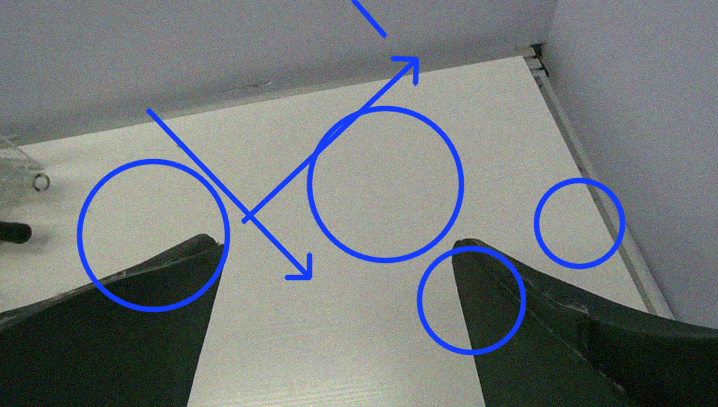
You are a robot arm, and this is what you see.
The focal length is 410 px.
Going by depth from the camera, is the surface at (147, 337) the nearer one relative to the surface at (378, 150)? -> yes
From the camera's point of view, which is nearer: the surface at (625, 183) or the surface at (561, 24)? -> The nearer one is the surface at (625, 183).
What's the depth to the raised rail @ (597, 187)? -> 517 mm from the camera.
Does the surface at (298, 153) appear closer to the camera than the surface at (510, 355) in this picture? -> no
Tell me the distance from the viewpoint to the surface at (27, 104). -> The camera is 690 mm from the surface at (27, 104).
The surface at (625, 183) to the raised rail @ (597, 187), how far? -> That's roughly 32 mm.
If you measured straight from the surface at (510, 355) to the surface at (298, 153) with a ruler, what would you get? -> I get 534 mm.
